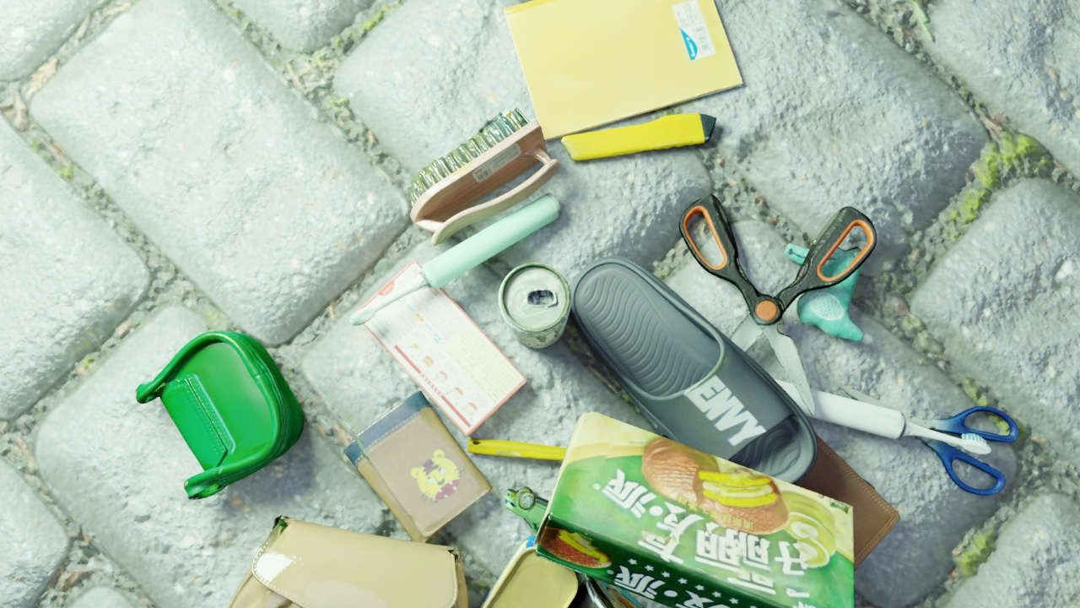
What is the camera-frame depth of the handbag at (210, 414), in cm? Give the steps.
Opposite edges: (190, 340), (259, 469)
Actual size parallel to the image plane ≈ 13.2 cm
Size in pixels = √((259 − 190)² + (469 − 340)²) = 146 px
Focal length ≈ 770 px
Depth = focal length × actual size ÷ size in pixels = 770 × 13.2 ÷ 146 = 69.6 cm
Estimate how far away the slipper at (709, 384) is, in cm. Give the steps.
Opposite edges: (576, 279), (803, 477)
Actual size parallel to the image plane ≈ 26.2 cm
Size in pixels = √((803 − 576)² + (477 − 279)²) = 301 px
Depth = focal length × actual size ÷ size in pixels = 770 × 26.2 ÷ 301 = 67.0 cm
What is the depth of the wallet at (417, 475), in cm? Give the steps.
Opposite edges: (379, 418), (455, 516)
Actual size parallel to the image plane ≈ 11.3 cm
Size in pixels = √((455 − 379)² + (516 − 418)²) = 124 px
Depth = focal length × actual size ÷ size in pixels = 770 × 11.3 ÷ 124 = 70.2 cm
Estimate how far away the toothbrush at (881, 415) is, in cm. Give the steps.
Opposite edges: (789, 396), (991, 451)
Actual size parallel to the image plane ≈ 19.1 cm
Size in pixels = √((991 − 789)² + (451 − 396)²) = 209 px
Depth = focal length × actual size ÷ size in pixels = 770 × 19.1 ÷ 209 = 70.4 cm
